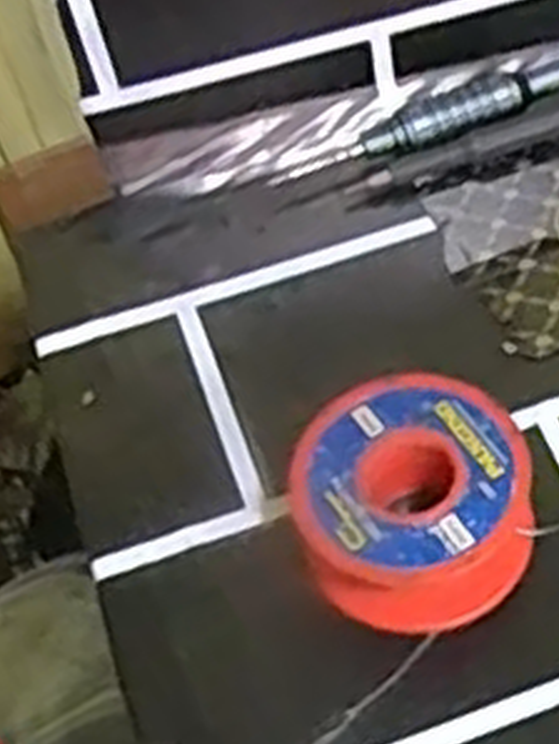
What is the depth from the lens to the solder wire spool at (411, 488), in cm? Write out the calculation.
Opposite edges: (411, 372), (411, 635)
Real size across the view ≈ 6.1 cm
Size in the image = 635 − 372 = 263 px
Focal length ≈ 1390 px
Distance = focal length × real size / size in the image = 1390 × 6.1 / 263 = 32.2 cm
